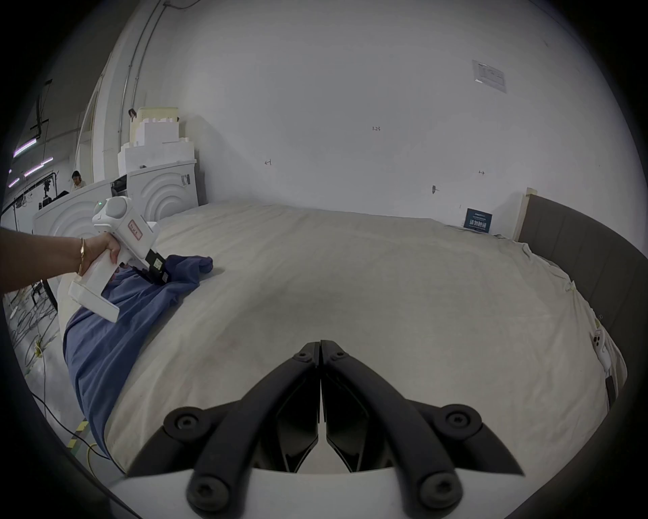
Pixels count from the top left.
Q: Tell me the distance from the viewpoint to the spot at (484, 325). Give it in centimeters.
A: 26.7 centimeters
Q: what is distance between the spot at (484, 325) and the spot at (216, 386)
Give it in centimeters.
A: 44.9 centimeters
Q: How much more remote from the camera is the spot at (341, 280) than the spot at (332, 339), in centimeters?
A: 13.3 centimeters
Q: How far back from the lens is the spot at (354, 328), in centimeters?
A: 28.7 centimeters
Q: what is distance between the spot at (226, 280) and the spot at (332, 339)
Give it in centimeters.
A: 26.0 centimeters
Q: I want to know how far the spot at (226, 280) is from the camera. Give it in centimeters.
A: 37.7 centimeters
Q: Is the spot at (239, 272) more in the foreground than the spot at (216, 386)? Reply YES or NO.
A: NO
